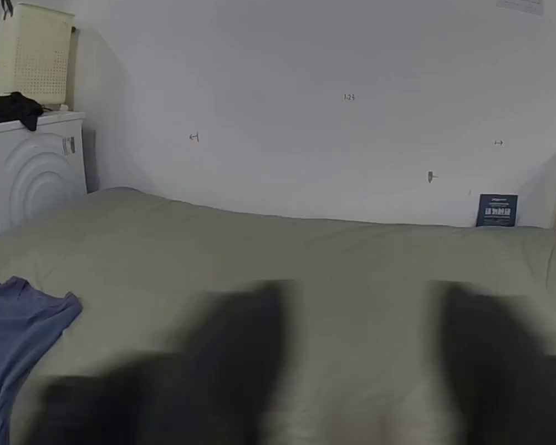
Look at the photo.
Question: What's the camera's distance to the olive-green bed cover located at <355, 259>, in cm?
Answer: 87.3 centimeters or so.

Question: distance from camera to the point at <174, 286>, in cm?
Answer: Roughly 74.6 centimeters.

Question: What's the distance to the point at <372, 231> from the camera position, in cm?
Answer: The camera is 104.9 centimeters from the point at <372, 231>.

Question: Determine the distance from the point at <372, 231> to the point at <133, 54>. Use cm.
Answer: About 128.4 centimeters apart.

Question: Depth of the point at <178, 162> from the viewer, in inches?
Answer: Roughly 52.7 inches from the viewpoint.

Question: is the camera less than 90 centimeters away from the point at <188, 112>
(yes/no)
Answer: No

